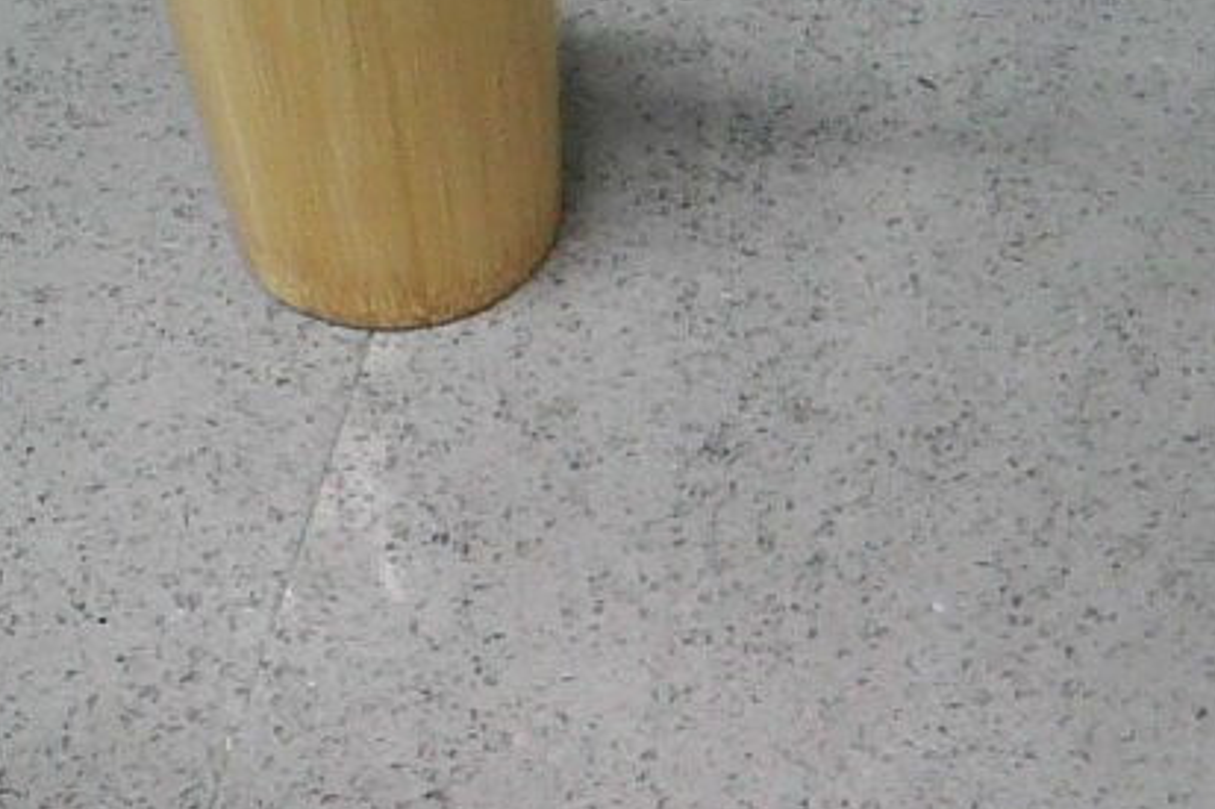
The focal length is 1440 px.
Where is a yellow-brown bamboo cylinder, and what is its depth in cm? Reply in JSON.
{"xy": [369, 63], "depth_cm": 27.7}
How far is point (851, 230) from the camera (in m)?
0.355
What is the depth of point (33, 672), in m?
0.293
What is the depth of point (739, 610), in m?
0.299
